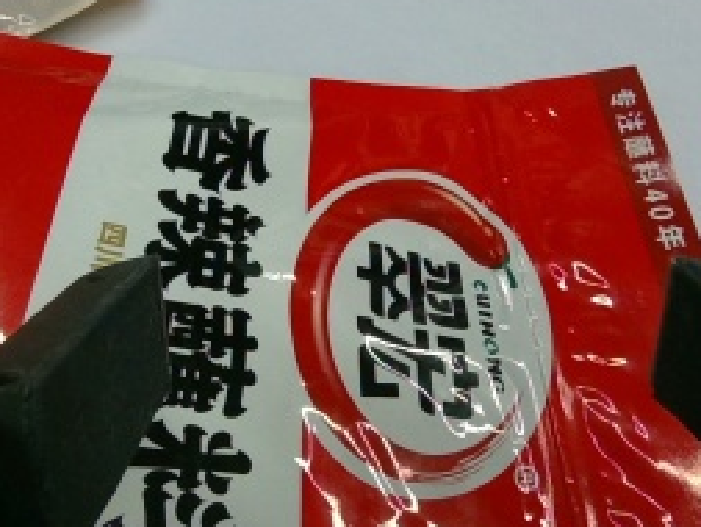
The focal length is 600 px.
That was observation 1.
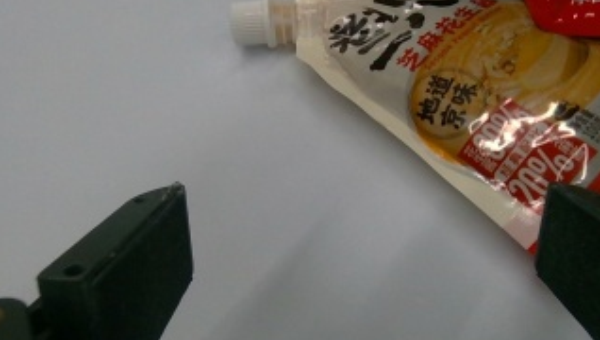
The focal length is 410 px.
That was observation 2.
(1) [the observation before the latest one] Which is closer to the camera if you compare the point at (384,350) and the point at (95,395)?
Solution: point at (95,395)
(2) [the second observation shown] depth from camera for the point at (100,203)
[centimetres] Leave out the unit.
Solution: 15.9
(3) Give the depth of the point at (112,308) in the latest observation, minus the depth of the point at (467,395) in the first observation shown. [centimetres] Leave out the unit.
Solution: -7.0
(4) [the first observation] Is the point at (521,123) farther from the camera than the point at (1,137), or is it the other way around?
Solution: point at (521,123)
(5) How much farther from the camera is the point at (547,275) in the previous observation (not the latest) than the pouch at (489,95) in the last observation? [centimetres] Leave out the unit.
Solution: 2.8
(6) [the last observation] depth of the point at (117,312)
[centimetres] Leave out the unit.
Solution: 6.8
